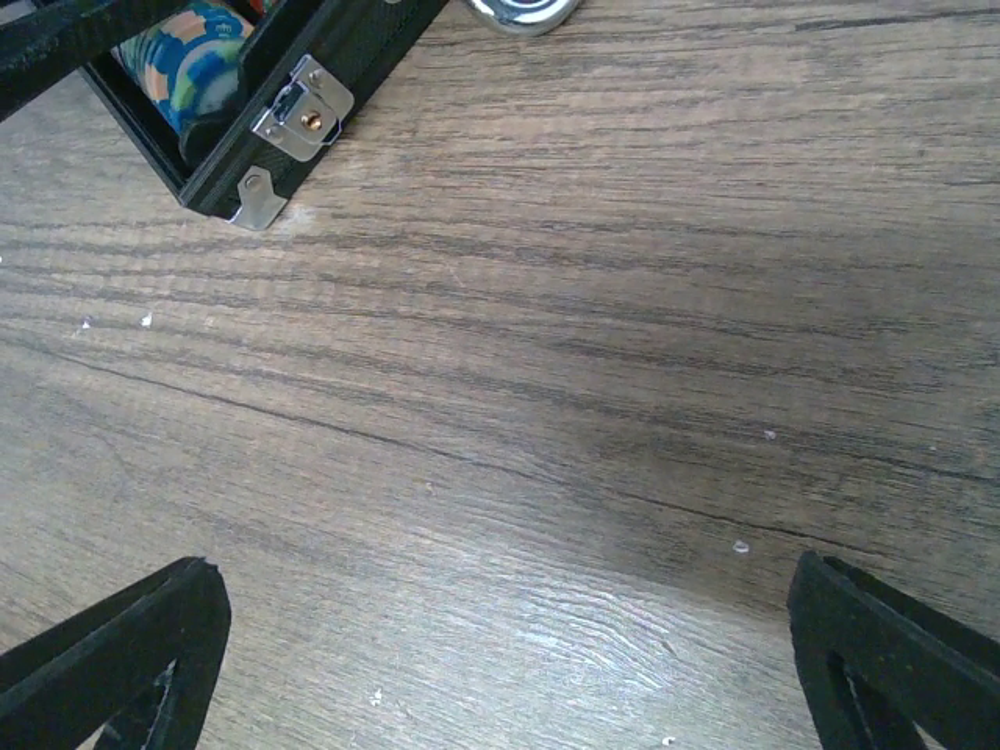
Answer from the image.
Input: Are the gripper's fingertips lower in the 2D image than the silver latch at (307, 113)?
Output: yes
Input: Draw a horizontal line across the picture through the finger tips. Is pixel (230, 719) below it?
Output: yes
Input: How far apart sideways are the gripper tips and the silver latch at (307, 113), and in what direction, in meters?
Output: 0.059 meters left
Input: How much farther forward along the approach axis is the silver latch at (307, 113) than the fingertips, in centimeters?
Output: around 12.0 centimeters
